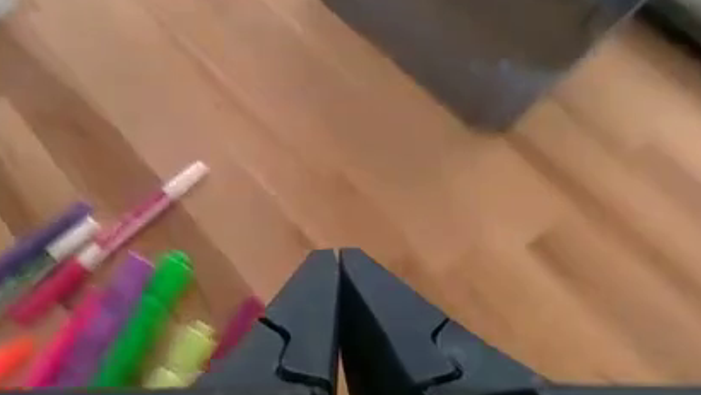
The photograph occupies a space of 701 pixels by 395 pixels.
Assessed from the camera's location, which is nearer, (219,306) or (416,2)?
(219,306)

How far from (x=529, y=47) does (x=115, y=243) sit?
295 millimetres

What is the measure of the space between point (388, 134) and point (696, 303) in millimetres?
196

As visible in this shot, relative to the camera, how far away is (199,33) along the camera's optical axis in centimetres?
36.9

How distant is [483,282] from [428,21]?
17.9cm

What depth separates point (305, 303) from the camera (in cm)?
8.0

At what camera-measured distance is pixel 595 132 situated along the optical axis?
36.8cm

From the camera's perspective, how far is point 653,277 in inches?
13.27

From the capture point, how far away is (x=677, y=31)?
0.401m

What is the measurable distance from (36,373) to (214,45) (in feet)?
0.744

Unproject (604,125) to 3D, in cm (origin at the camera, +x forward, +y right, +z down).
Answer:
(37.1, 15.9, -4.6)

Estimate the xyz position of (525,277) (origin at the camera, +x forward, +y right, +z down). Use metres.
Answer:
(0.330, 0.098, 0.045)

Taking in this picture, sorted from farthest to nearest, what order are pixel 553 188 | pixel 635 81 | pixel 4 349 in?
pixel 635 81, pixel 553 188, pixel 4 349

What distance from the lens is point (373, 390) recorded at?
0.263 ft

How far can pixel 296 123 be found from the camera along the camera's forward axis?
1.152ft

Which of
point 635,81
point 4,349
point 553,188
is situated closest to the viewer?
point 4,349

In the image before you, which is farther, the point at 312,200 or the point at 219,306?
the point at 312,200

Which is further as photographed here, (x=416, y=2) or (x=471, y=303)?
(x=416, y=2)

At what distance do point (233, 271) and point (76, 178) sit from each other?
0.375 feet

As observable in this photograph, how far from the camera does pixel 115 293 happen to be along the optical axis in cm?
28.8

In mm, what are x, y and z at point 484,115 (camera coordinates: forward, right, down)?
(340, 78, -49)

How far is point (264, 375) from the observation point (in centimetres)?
6.0
